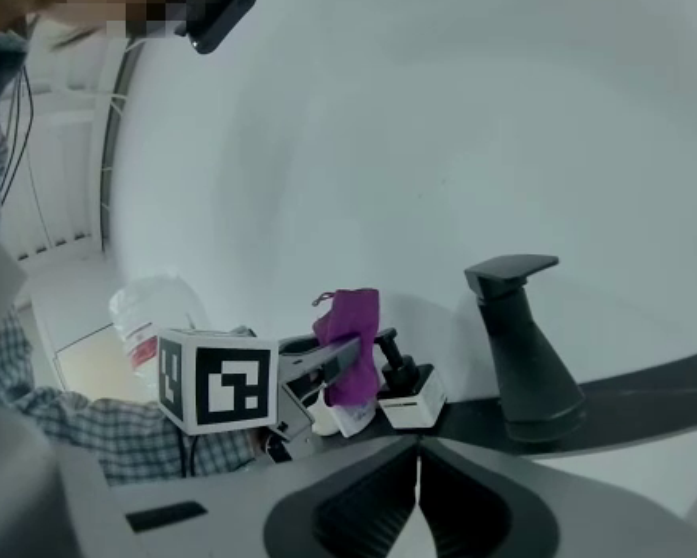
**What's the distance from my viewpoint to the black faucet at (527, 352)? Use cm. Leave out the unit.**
13.2

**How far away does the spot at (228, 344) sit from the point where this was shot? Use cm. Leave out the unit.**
15.7

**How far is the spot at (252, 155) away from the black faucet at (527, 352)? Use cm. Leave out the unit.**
50.0

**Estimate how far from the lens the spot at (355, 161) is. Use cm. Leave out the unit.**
30.5

